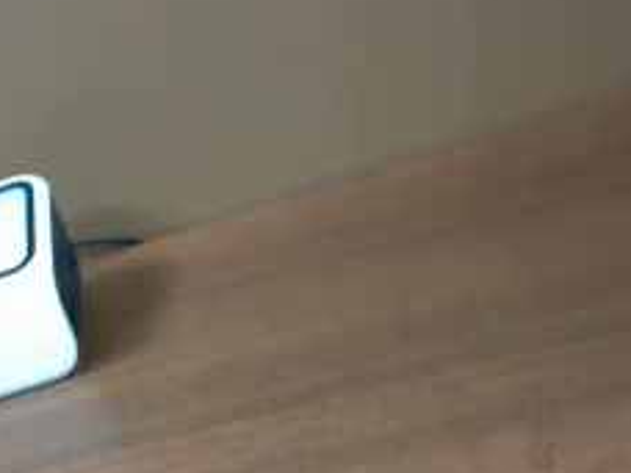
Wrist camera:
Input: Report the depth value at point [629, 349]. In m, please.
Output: 0.396 m, roughly.
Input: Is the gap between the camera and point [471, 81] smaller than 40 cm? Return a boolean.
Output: False
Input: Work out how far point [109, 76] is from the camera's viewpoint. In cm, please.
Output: Around 58.1 cm.
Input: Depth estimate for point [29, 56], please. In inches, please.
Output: It's about 22.4 in away.
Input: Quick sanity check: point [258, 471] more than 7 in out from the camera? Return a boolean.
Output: True
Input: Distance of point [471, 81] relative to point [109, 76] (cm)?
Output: Close to 23.6 cm.
